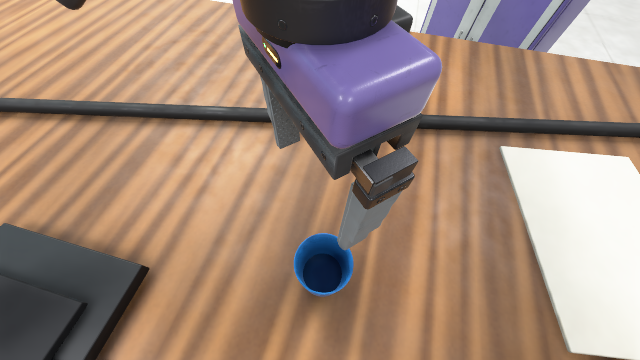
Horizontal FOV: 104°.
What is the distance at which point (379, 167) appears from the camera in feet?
0.357

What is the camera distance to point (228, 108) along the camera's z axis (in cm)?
42.0

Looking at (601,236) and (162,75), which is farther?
(162,75)

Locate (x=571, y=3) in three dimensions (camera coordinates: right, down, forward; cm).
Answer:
(76.6, -53.8, 76.3)

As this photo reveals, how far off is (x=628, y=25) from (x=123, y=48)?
393.4 cm

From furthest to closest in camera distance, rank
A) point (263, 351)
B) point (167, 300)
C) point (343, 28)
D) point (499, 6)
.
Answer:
point (499, 6) → point (167, 300) → point (263, 351) → point (343, 28)

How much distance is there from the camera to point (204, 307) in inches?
11.29

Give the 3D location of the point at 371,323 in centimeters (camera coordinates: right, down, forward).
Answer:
(5.8, 16.1, 28.1)

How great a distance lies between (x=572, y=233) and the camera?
332mm

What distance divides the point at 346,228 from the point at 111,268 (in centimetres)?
29.5

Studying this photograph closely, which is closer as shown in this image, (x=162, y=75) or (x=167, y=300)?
(x=167, y=300)

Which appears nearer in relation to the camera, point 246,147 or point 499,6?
point 246,147

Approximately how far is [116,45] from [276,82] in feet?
2.092

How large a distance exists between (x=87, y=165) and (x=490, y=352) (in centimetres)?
58.9

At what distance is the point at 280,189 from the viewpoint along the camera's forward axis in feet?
1.204

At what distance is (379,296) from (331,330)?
67mm

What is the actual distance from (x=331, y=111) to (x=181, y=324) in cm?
30.9

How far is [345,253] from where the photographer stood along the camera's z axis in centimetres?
27.0

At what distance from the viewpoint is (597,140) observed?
0.424m

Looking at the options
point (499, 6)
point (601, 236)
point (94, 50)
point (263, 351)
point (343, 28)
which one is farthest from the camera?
point (499, 6)

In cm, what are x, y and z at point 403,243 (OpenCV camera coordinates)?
(10.9, 8.3, 32.8)

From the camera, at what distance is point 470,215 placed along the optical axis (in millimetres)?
350

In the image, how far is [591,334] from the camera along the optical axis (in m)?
0.273
